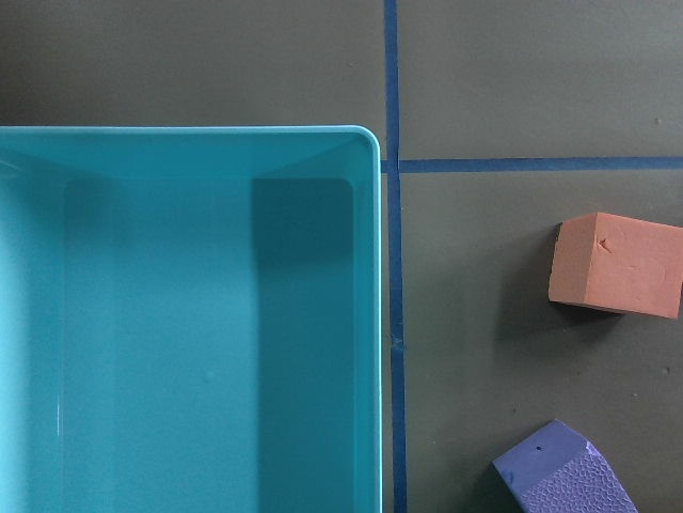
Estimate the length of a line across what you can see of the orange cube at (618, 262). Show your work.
Real size ≈ 6.1 cm
Edge pixels: (611, 311), (626, 218)
Size in the image = sqrt((626 - 611)^2 + (311 - 218)^2) = 94 px
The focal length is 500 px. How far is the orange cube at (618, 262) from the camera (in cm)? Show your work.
Depth = focal length * real size / size in the image = 500 * 6.1 / 94 = 32.4 cm
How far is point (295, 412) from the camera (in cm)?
37.1
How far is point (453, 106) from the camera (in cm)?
38.1
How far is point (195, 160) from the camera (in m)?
0.329
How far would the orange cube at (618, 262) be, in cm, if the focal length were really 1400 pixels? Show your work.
Depth = focal length * real size / size in the image = 1400 * 6.1 / 94 = 90.9 cm
